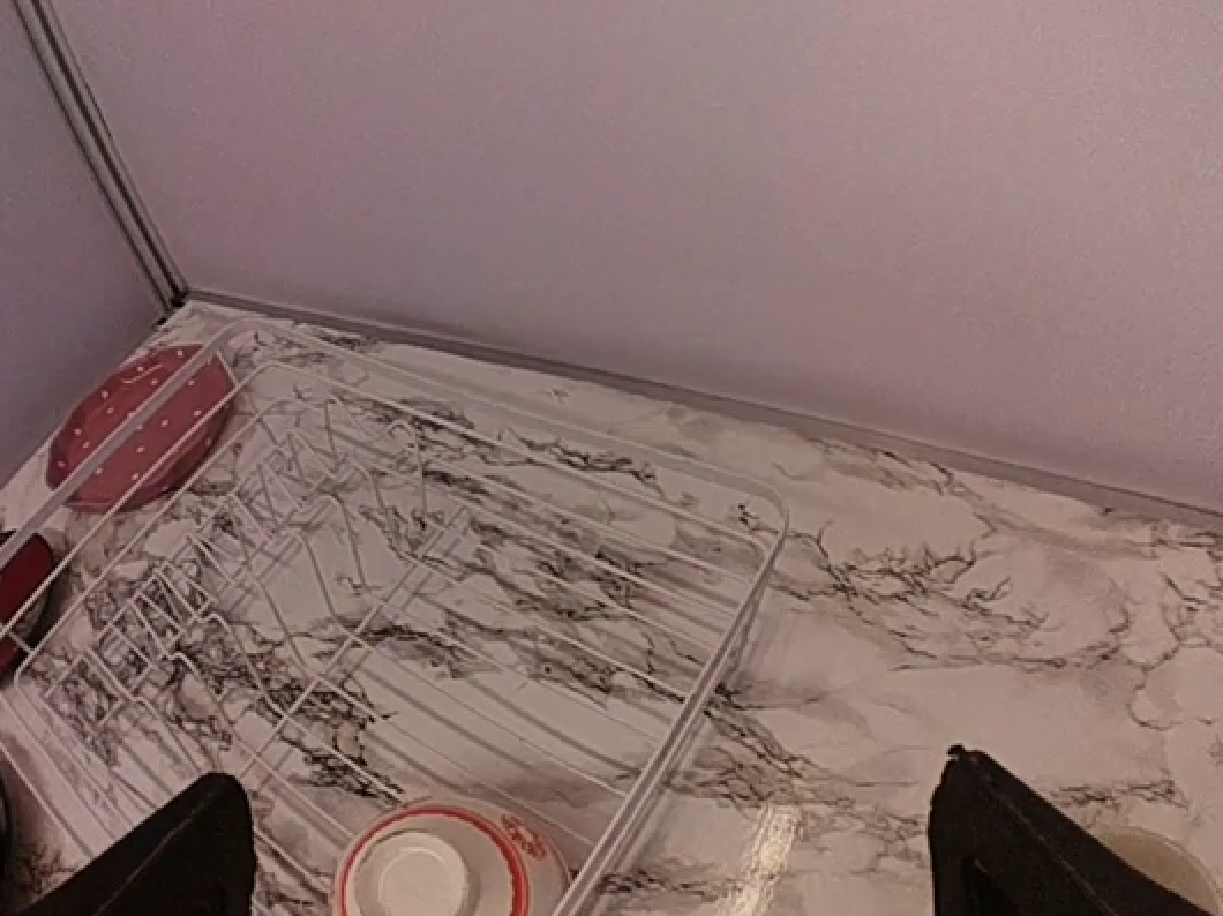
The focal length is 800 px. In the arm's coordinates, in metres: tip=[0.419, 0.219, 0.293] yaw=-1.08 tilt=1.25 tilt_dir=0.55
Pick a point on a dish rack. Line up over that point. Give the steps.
Dish rack: pixel (416, 589)
Where the gripper would land: below the image
Gap right in the image ≈ -0.151 m
Gap up in the image ≈ 0.239 m
Image right, in the arm's axes = (cos(yaw), sin(yaw)) = (cos(-1.08), sin(-1.08)) = (0.471, -0.882)
Image up, in the arm's axes = (-sin(yaw), cos(yaw)) = (0.882, 0.471)
Move = gap right · image right + gap up · image up = -0.151 · (0.471, -0.882) + 0.239 · (0.882, 0.471) = (0.140, 0.246) m
Goal = tip + move = (0.419, 0.219) + (0.140, 0.246) = (0.559, 0.465) m
Distance to move = √(0.140² + 0.246²) = 0.283 m
Lined up before moving (within 0.02 m)? 0.283 ≥ 0.02, so no
